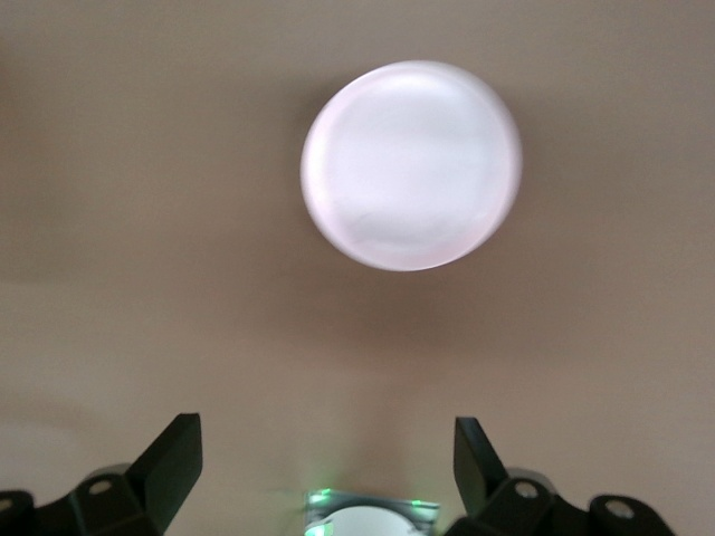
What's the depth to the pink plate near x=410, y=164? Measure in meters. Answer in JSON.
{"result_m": 0.395}
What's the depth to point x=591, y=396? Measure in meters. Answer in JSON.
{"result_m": 0.504}
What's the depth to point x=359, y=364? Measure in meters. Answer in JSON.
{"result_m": 0.507}
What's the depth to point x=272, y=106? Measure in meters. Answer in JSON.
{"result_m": 0.381}
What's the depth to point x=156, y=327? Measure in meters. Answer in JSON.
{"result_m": 0.504}
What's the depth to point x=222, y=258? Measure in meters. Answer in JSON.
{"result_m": 0.455}
